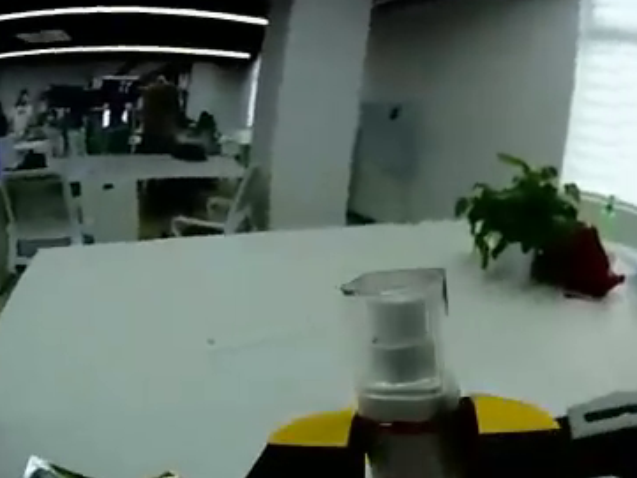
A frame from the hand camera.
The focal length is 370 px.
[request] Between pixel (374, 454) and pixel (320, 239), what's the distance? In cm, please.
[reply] 117.1cm
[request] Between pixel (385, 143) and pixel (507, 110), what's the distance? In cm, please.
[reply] 146.6cm
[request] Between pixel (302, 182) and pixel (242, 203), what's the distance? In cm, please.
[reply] 119.4cm
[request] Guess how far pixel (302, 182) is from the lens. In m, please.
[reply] 3.153m
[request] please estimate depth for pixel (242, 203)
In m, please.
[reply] 2.028m
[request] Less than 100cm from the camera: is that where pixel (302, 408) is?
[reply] Yes
